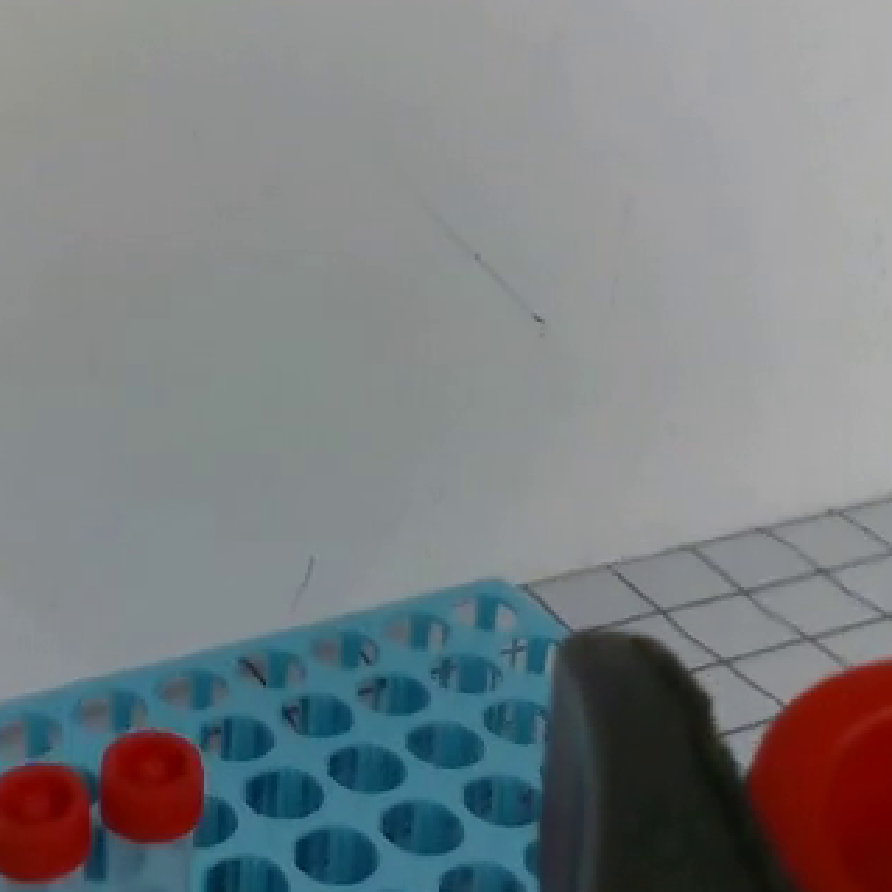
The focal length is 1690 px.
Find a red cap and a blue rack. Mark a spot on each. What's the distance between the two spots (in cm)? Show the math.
Red cap: pixel (149, 787), depth: about 48.6 cm
Blue rack: pixel (373, 739), depth: about 60.5 cm
Gap in the image plane: about 7.6 cm
Depth gap = 60.5 - 48.6 = 11.9 cm
Straight-line distance = sqrt(gap in the image plane^2 + depth gap^2) = sqrt(7.6^2 + 11.9^2) = 14.1 cm
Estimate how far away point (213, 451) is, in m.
0.690
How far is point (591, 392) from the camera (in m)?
0.777
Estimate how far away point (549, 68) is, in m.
0.694
